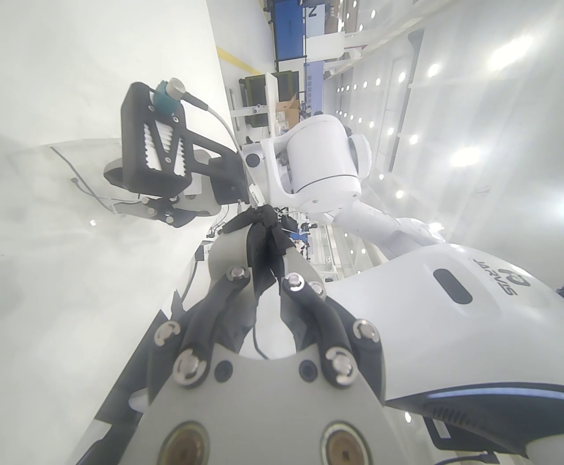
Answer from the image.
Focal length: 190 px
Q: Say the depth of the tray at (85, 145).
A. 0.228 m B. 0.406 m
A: A. 0.228 m
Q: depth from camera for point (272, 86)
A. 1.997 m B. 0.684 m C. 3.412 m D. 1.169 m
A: A. 1.997 m
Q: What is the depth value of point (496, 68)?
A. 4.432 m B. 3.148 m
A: B. 3.148 m
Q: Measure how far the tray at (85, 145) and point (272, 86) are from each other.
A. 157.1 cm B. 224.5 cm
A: B. 224.5 cm
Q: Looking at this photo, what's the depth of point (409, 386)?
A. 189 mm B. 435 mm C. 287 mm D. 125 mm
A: C. 287 mm
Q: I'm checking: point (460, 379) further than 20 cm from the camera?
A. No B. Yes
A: B. Yes
